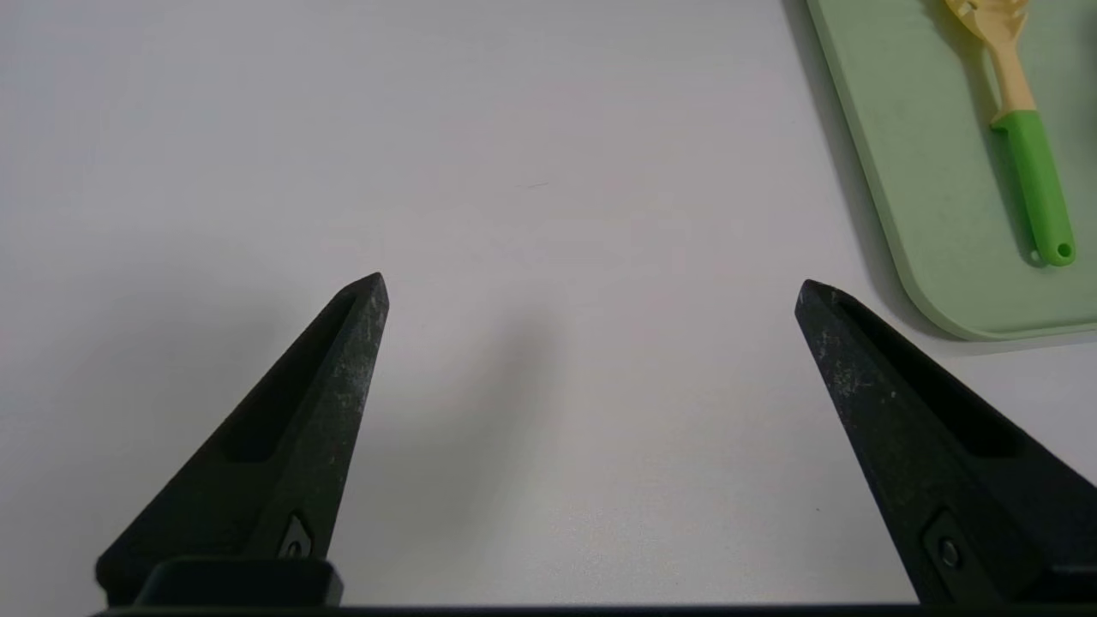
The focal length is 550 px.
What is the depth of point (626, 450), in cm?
21.0
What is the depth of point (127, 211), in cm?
22.6
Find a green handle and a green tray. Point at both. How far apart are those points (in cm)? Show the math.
Green handle: at (1030, 148), depth ~ 25.0 cm
Green tray: at (908, 62), depth ~ 27.7 cm
Offset in the image plane ~ 6.4 cm
Depth offset = 27.7 - 25.0 = 2.7 cm
Distance = sqrt(offset in the image plane**2 + depth offset**2) = sqrt(6.4**2 + 2.7**2) = 6.9 cm
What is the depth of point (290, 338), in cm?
21.4
